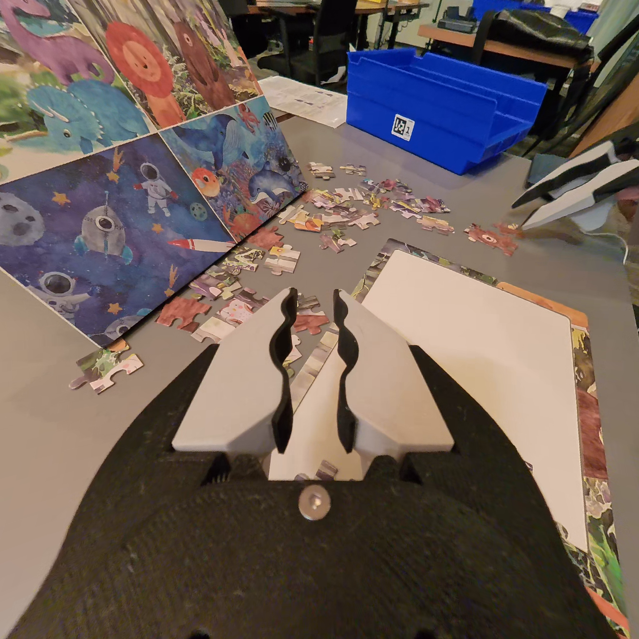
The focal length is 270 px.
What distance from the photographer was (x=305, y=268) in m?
0.278

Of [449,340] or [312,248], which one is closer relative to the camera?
[449,340]

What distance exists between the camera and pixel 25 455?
0.158m

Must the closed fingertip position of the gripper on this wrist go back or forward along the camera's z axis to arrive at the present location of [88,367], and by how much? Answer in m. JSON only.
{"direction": "forward", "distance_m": 0.040}

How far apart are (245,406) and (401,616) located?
0.167ft

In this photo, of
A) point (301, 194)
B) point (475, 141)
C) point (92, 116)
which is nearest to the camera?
point (92, 116)

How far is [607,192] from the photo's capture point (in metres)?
0.274

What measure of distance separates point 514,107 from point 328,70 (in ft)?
6.606

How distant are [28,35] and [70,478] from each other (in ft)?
0.913

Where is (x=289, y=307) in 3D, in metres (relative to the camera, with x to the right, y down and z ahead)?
(-0.014, -0.006, 0.123)

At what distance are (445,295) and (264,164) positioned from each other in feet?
0.823

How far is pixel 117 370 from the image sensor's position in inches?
7.61

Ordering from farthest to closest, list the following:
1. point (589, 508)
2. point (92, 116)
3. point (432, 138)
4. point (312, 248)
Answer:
point (432, 138)
point (312, 248)
point (92, 116)
point (589, 508)

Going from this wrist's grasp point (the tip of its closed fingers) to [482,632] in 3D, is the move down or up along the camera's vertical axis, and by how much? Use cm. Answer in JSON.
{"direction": "down", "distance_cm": 5.8}

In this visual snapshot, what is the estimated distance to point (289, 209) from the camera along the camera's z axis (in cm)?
34.0

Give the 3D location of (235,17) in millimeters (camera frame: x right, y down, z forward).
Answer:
(-564, -2038, 1807)

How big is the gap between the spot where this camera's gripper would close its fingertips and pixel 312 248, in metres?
0.160

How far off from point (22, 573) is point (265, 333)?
0.173 meters

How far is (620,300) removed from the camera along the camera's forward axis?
0.295 metres

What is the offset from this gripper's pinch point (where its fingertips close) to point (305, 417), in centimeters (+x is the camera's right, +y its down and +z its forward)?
(-1.0, 8.3, 3.4)

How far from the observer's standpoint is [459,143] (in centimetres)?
42.4

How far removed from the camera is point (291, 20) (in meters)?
1.915

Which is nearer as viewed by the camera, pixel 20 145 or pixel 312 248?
pixel 20 145

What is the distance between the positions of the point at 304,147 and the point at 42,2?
33.2cm

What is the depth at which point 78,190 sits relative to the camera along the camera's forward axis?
189 mm

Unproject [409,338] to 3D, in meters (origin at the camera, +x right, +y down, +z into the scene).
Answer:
(0.079, 0.017, 0.236)

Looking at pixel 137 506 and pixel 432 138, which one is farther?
pixel 432 138
